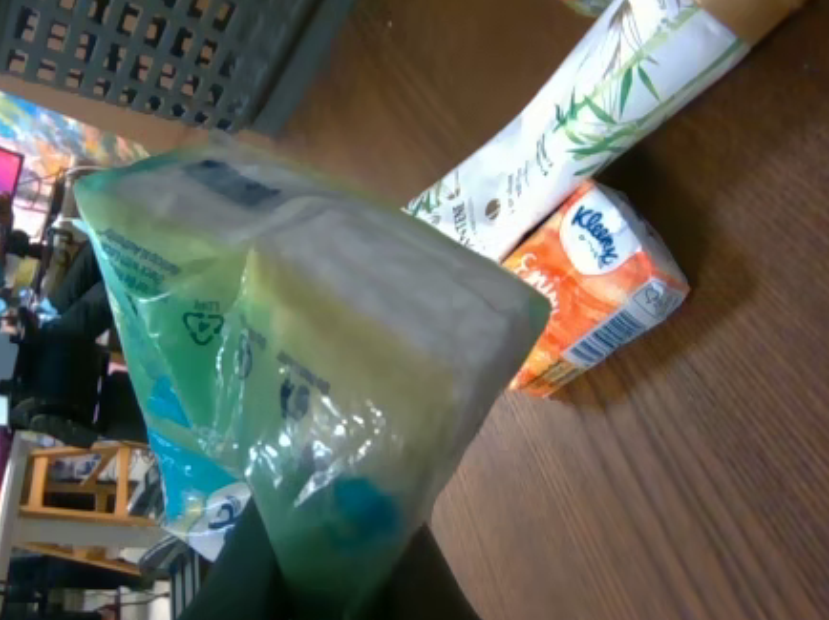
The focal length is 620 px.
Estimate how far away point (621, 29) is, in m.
0.216
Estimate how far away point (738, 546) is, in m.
0.186
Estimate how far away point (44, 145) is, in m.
2.687
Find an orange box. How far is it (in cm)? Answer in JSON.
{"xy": [595, 260], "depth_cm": 22.9}
